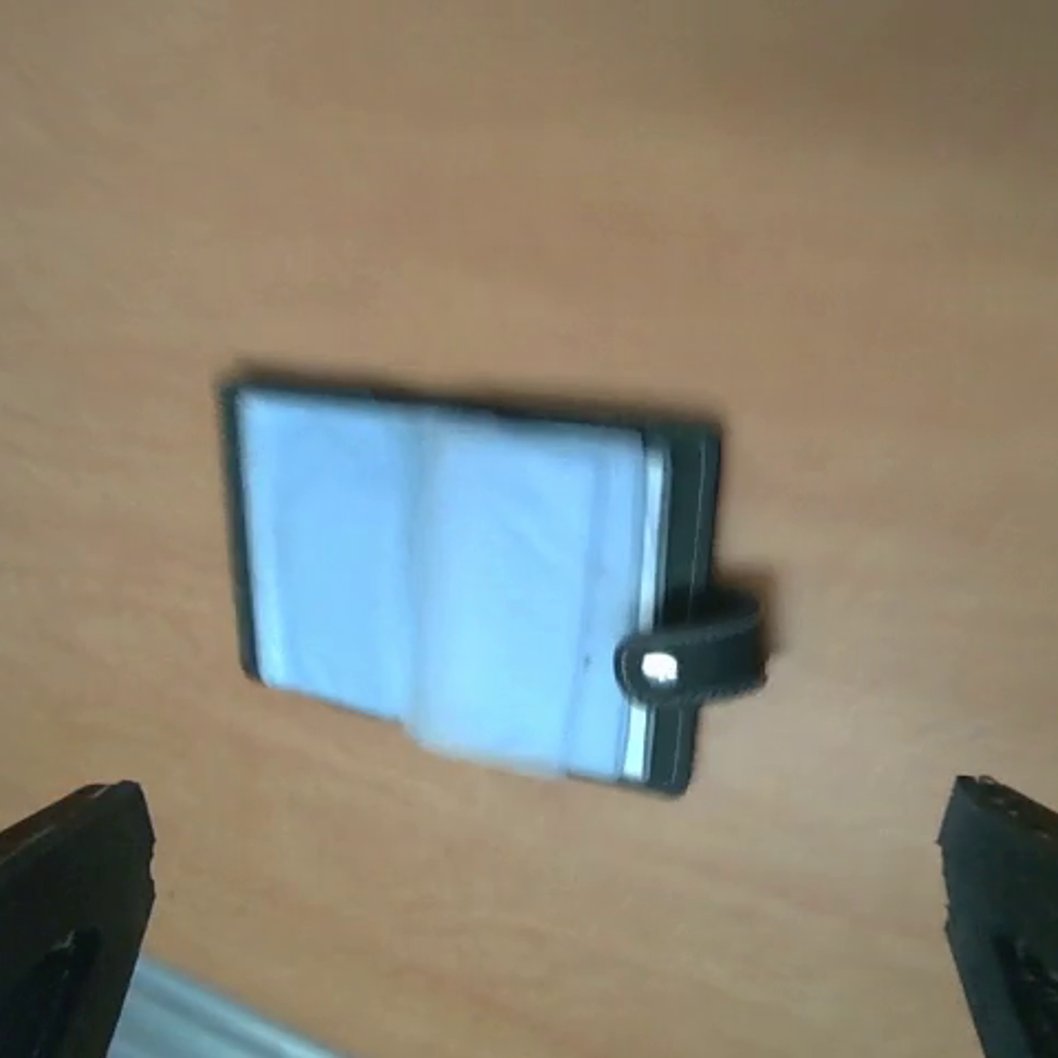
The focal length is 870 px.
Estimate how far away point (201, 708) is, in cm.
31.9
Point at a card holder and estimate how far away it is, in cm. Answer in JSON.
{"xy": [479, 574], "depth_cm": 24.2}
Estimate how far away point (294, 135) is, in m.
0.251
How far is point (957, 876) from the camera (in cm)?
9.1
